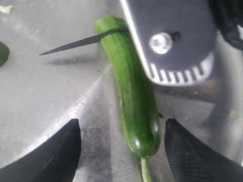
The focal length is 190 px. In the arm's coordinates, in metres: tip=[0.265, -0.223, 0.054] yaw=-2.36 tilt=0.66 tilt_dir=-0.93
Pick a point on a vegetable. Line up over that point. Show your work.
Vegetable: at (133, 98)
Where the gripper would land: (119, 133)
Error right in the image: about 0.006 m
Error up in the image: about 0.021 m
Image right, in the arm's axes = (cos(yaw), sin(yaw)) = (cos(-2.36), sin(-2.36)) = (-0.710, -0.704)
Image up, in the arm's axes = (-sin(yaw), cos(yaw)) = (0.704, -0.710)
Move = error right * image right + error up * image up = 0.006 * (-0.710, -0.704) + 0.021 * (0.704, -0.710) = (0.011, -0.019) m
New position = tip + move = (0.265, -0.223) + (0.011, -0.019) = (0.276, -0.242) m
Distance to move = sqrt(0.011^2 + (-0.019)^2) = 0.022 m
Lined up before moving (within 0.02 m)? 0.022 >= 0.02, so no
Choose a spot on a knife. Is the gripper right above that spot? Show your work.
Knife: at (81, 42)
Where the gripper would land: (119, 133)
Error right in the image: about -0.034 m
Error up in the image: about 0.077 m
Image right, in the arm's axes = (cos(yaw), sin(yaw)) = (cos(-2.36), sin(-2.36)) = (-0.710, -0.704)
Image up, in the arm's axes = (-sin(yaw), cos(yaw)) = (0.704, -0.710)
Move = error right * image right + error up * image up = -0.034 * (-0.710, -0.704) + 0.077 * (0.704, -0.710) = (0.078, -0.031) m
New position = tip + move = (0.265, -0.223) + (0.078, -0.031) = (0.343, -0.254) m
Distance to move = sqrt(0.078^2 + (-0.031)^2) = 0.084 m
Lined up (within 0.02 m)? 0.084 >= 0.02, so no
